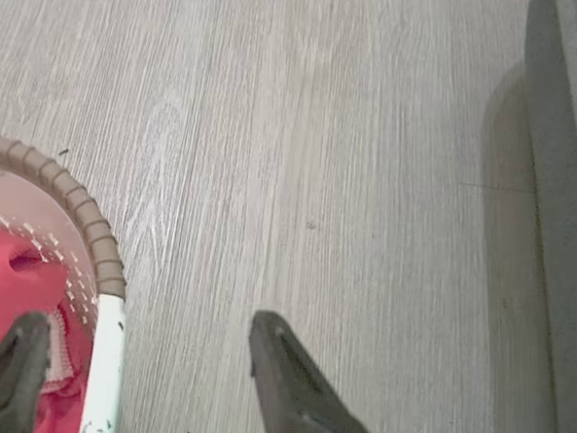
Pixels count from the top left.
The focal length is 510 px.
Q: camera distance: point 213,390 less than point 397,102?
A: yes
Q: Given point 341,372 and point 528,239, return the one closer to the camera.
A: point 341,372
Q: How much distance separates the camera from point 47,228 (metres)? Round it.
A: 0.20 m
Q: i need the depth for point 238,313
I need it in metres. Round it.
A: 0.32 m
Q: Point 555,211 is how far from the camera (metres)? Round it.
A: 0.31 m
